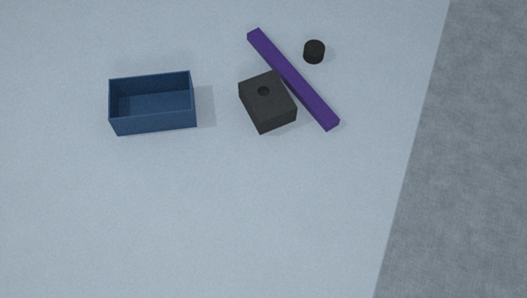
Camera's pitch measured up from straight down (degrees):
27 deg
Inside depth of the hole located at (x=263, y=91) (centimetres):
0.9 centimeters
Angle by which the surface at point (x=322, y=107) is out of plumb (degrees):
90 deg
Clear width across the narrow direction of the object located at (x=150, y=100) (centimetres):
6.1 centimeters
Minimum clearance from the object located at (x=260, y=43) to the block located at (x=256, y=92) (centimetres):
1.3 centimeters
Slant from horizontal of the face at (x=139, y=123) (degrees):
90 deg
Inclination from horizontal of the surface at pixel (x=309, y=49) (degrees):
1 deg
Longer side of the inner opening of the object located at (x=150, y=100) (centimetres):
10.5 centimeters
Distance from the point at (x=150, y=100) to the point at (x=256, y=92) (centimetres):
15.6 centimeters
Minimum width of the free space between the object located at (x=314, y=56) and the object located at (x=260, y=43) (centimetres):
2.8 centimeters
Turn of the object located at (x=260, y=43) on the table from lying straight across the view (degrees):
56 deg
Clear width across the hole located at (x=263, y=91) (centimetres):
1.7 centimeters
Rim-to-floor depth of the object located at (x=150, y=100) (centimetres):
4.2 centimeters
